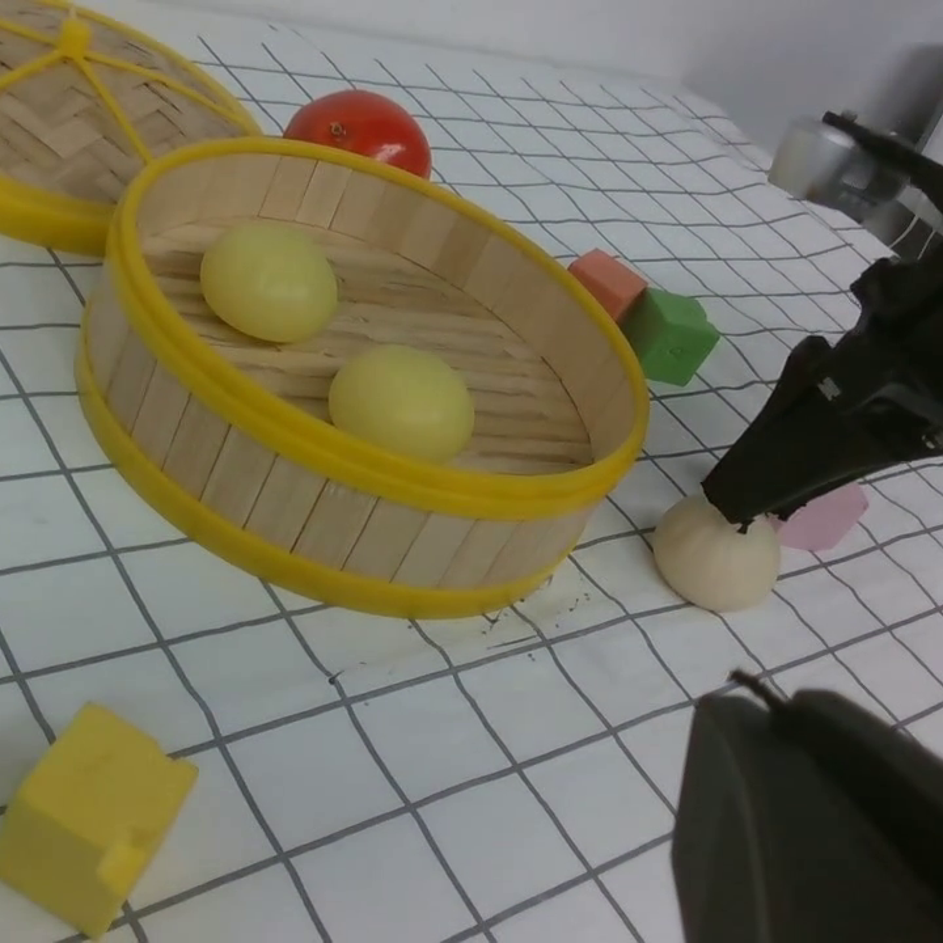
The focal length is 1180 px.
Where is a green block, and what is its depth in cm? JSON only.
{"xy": [667, 329], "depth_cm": 60.3}
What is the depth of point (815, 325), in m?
0.79
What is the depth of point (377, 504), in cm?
38.7
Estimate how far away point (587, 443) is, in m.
0.49
